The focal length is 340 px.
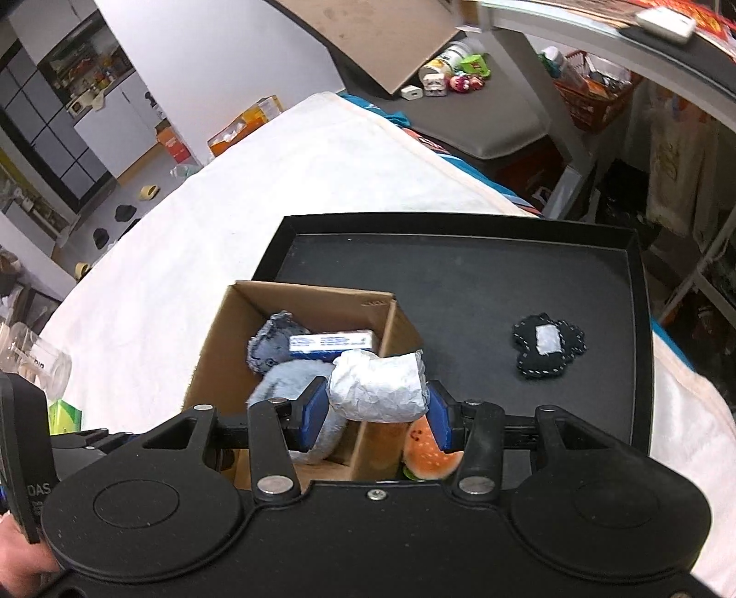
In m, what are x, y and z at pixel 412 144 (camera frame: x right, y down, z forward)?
(0.051, -0.236, 0.467)

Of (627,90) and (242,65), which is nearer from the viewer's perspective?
(627,90)

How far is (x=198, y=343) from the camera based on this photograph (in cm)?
39.5

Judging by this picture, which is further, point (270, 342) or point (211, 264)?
point (211, 264)

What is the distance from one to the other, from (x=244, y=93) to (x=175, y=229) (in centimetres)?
110.9

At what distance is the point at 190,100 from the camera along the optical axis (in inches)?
45.97

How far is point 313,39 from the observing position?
1.235m

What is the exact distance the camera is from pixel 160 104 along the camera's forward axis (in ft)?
3.644

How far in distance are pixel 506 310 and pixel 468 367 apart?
6.6 centimetres

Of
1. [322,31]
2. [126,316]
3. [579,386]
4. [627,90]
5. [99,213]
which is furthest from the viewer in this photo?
[99,213]

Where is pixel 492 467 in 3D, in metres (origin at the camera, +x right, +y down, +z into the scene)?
(0.023, 0.033, 0.061)

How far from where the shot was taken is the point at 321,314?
0.938 ft

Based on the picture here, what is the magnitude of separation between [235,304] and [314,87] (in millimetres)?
1551

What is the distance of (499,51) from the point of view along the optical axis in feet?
0.955

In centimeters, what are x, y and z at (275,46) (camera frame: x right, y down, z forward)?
(-46.6, -116.8, 118.1)

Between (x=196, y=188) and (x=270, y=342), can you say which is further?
(x=196, y=188)

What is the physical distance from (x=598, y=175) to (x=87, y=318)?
114.0cm

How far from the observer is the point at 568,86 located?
0.381 metres

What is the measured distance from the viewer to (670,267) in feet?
2.120

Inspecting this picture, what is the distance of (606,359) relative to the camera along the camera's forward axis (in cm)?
25.5

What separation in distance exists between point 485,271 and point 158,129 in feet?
7.388

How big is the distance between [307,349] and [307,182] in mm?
324

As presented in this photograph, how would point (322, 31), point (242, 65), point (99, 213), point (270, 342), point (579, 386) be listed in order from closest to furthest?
point (579, 386)
point (270, 342)
point (322, 31)
point (242, 65)
point (99, 213)
